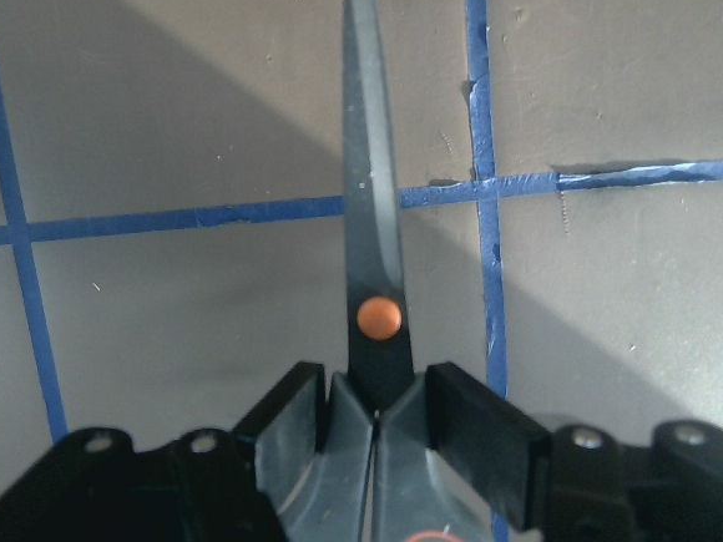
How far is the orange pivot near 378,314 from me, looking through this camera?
~5.5 inches
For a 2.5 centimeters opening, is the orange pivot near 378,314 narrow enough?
yes
